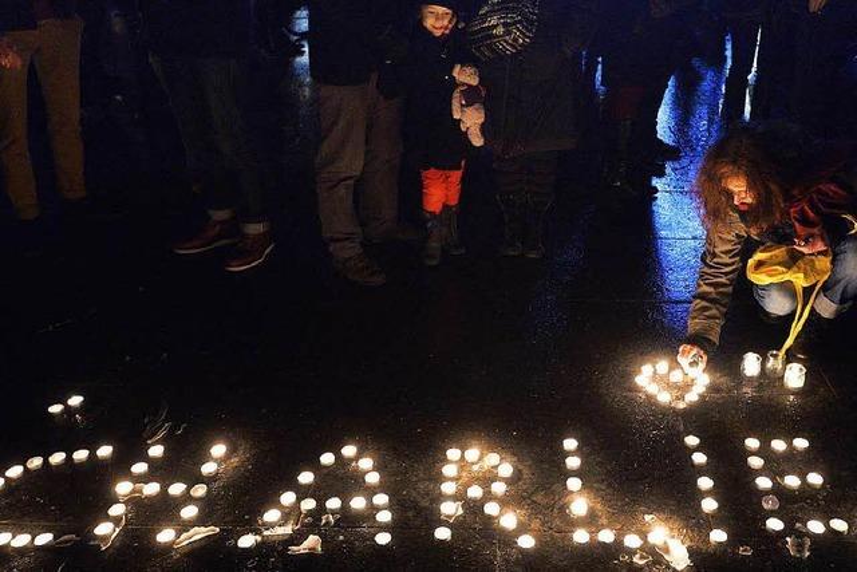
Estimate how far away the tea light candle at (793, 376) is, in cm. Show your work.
Endpoints: (795, 362), (795, 390)
Actual size: about 14.0 cm
Size in the image = 390 - 362 = 28 px
Focal length: about 770 px
Depth = focal length * actual size / size in the image = 770 * 14.0 / 28 = 385.0 cm
